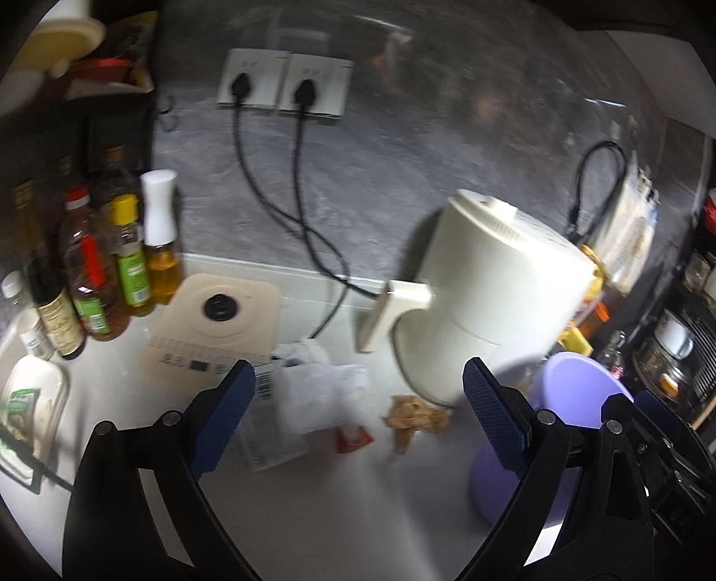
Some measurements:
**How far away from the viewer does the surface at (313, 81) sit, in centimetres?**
28.3 centimetres.

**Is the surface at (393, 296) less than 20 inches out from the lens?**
Yep.

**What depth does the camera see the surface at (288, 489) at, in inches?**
8.5 inches.

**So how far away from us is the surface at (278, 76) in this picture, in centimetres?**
27.3 centimetres.

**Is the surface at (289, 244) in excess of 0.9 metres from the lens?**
Nope.

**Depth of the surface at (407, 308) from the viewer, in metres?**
0.340 metres.

